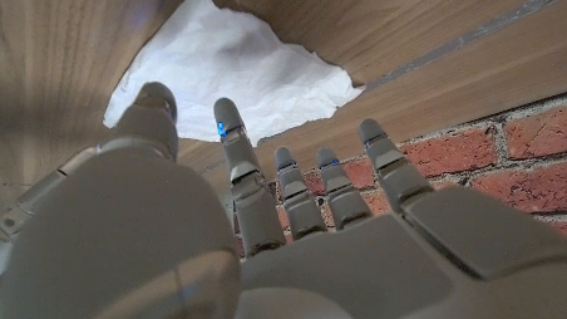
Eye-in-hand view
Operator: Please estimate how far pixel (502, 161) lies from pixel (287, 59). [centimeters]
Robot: 38.1
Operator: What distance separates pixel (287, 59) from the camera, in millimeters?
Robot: 205
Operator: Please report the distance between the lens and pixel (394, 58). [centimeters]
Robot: 23.4
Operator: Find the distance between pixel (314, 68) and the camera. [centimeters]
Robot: 21.9
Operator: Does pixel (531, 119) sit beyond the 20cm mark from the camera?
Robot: yep
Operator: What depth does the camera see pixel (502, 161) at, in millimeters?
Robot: 415
